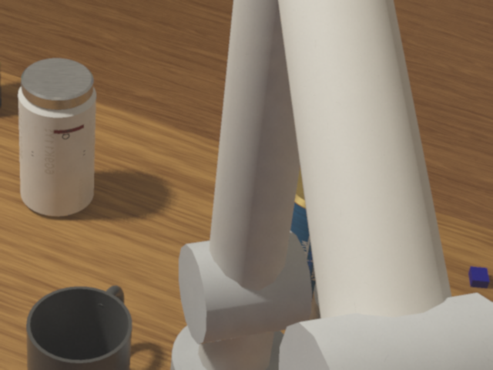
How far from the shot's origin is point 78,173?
122.9cm

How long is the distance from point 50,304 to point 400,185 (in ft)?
1.70

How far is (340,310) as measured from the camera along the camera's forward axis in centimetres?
57.9

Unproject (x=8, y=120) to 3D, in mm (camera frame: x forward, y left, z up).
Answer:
(1374, 264, 71)

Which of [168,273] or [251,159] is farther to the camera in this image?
[168,273]

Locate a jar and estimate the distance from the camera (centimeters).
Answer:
[57,136], 118.8 centimeters

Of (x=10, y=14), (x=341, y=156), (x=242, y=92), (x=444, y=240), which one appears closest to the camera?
(x=341, y=156)

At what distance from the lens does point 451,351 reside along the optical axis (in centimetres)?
54.8

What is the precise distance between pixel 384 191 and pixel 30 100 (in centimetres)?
64.1

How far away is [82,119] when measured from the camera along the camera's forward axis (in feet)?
3.90

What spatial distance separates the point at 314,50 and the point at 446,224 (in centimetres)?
69.3

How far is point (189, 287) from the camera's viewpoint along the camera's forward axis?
3.392 feet

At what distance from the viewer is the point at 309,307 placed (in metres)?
1.02

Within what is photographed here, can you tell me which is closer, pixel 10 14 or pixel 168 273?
pixel 168 273

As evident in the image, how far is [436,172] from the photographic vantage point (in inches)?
114.68

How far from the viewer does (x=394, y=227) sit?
589 mm

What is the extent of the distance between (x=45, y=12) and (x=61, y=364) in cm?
238.8

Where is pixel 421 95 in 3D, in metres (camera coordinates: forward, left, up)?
(3.151, -0.446, 0.229)

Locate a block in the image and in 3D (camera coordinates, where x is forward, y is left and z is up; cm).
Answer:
(478,277), at (123.9, -23.3, -9.3)
